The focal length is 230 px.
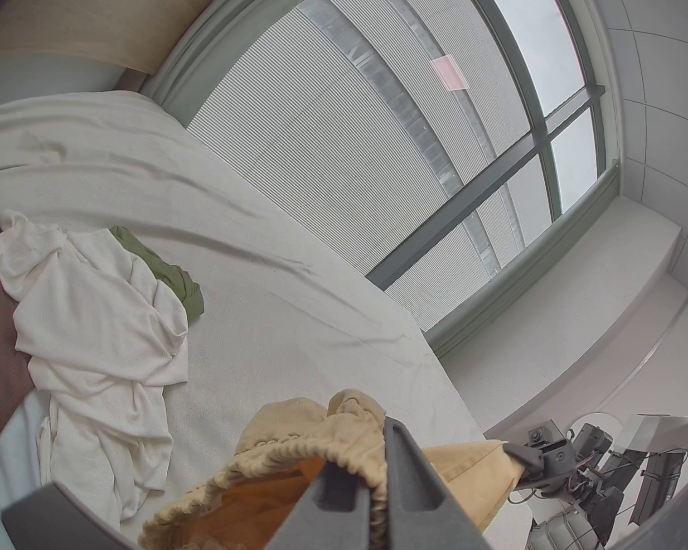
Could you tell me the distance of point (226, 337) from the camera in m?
0.320

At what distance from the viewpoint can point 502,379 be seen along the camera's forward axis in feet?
4.971

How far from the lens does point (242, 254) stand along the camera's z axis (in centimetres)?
50.9

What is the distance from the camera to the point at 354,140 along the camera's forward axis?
1091mm

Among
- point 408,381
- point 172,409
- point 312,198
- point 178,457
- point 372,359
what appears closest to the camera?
point 178,457

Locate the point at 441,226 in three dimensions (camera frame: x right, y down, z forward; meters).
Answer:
(0.597, -0.312, 1.369)

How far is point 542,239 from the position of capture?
1498mm

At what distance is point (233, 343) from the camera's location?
0.321 m

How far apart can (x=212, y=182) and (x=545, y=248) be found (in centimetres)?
219.4

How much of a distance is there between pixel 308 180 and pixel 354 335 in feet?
2.731

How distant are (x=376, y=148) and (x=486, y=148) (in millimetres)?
752

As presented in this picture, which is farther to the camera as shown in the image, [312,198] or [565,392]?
[565,392]

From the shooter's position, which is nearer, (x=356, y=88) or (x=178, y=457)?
(x=178, y=457)

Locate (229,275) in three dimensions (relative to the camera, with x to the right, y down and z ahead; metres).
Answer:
(-0.216, -0.002, 0.424)

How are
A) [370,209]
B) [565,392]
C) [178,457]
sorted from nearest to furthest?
[178,457]
[370,209]
[565,392]

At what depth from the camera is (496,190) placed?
1327mm

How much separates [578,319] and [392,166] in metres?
1.874

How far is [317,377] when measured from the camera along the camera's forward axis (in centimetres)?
40.1

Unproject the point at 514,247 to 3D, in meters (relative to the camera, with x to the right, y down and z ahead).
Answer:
(1.383, -0.256, 1.634)

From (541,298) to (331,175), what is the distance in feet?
6.354

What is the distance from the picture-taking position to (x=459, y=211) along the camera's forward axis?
1330 millimetres

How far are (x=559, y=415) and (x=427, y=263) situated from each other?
79.83 inches

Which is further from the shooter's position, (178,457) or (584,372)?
(584,372)
